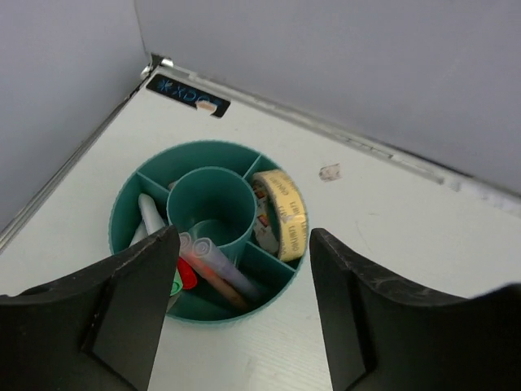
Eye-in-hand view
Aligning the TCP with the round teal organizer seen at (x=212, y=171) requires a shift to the left.
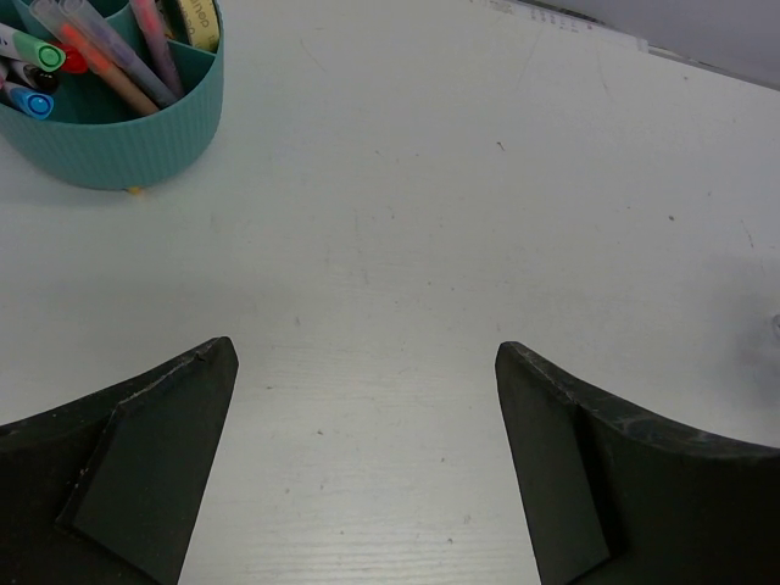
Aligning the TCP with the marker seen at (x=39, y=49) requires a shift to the left.
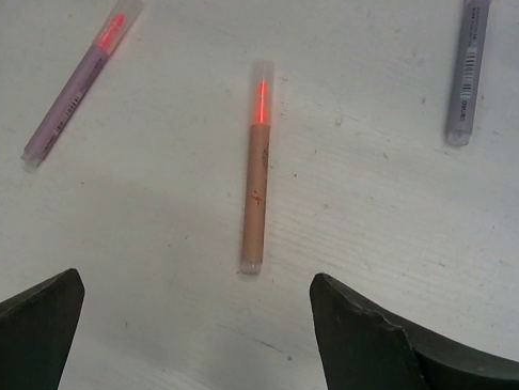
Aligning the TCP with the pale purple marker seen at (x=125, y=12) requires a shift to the left.
